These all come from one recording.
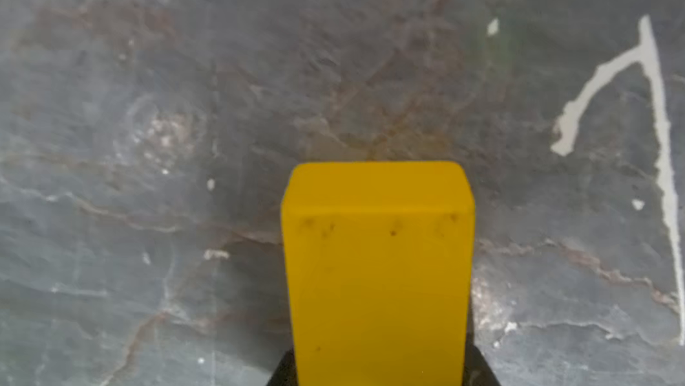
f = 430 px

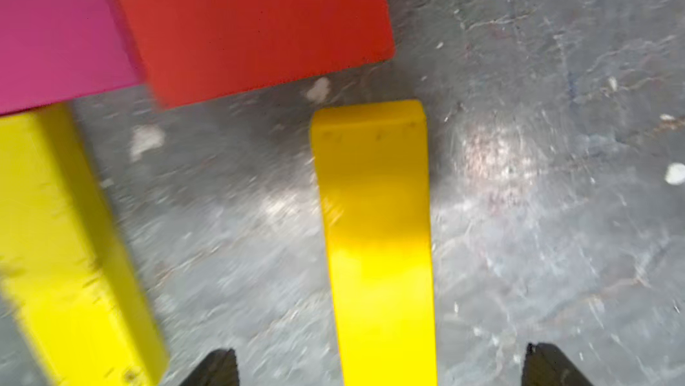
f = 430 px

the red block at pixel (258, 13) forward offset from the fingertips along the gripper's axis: 1.5 inches.
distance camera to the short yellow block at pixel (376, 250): 4.8 inches.
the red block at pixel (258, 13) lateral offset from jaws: 1.1 inches to the left.
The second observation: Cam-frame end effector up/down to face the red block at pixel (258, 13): Up.
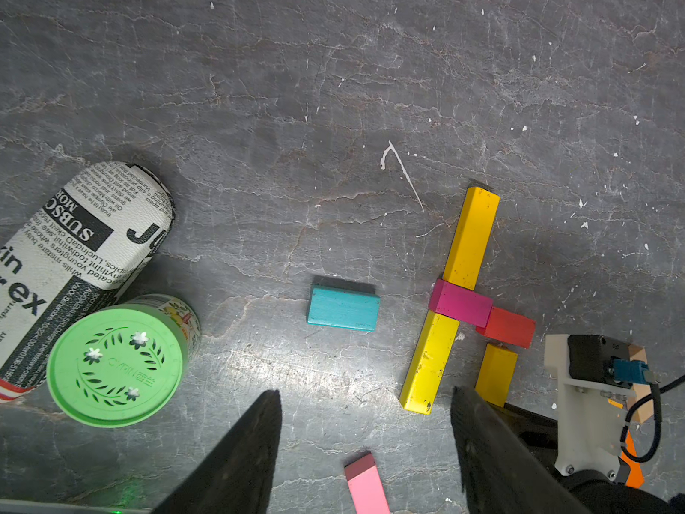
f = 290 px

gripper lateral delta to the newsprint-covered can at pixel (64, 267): 7.2 inches to the left.
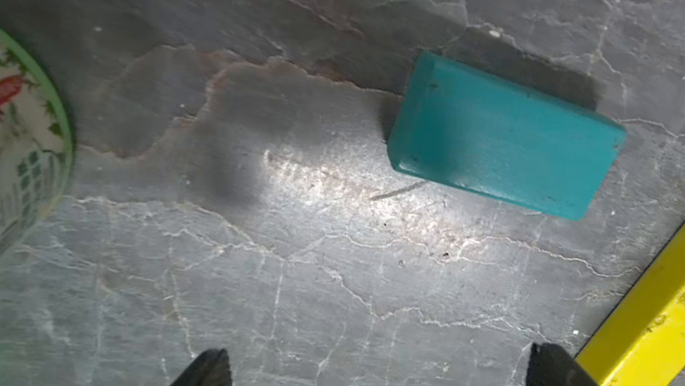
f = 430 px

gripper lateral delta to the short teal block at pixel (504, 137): 1.3 inches to the right.
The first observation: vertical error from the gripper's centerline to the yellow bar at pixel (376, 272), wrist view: 1.6 inches up.
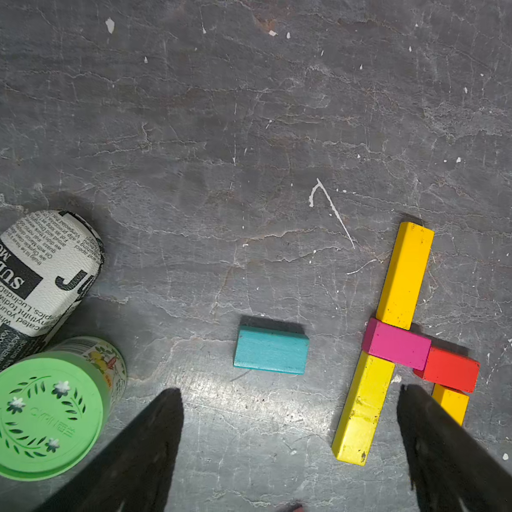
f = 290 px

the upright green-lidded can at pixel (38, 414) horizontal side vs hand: Left.
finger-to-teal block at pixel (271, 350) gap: 5.7 inches.
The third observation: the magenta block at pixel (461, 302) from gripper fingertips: 8.0 inches.
